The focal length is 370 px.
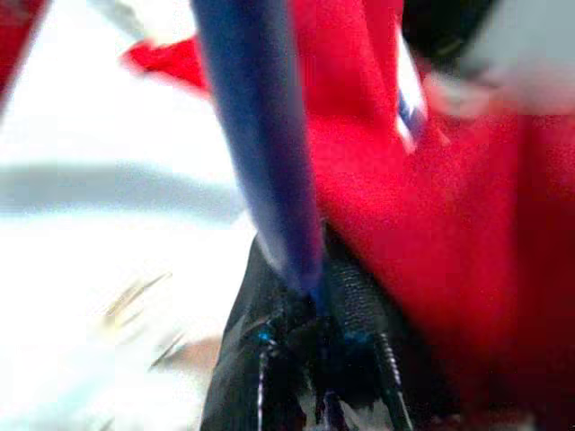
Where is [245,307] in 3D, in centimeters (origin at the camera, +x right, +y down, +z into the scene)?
(-0.7, 1.7, 6.4)

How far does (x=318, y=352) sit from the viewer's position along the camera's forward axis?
0.06 m

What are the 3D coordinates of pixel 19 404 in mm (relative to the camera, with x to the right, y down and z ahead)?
(-145, 104, 199)

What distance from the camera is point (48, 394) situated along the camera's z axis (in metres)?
0.21

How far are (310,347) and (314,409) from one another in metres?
0.01

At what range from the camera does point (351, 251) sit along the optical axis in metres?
0.07

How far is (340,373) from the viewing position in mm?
62

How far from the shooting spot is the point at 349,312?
2.39 inches

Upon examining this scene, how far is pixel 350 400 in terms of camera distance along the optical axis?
6.2 cm

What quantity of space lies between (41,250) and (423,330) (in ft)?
0.99

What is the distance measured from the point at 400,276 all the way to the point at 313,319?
0.064ft

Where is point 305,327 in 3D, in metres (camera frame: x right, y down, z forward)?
(0.003, 0.020, 0.063)

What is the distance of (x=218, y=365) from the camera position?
63 mm

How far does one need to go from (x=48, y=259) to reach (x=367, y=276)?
286 millimetres

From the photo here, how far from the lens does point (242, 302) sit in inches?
2.62

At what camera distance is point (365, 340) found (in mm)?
58
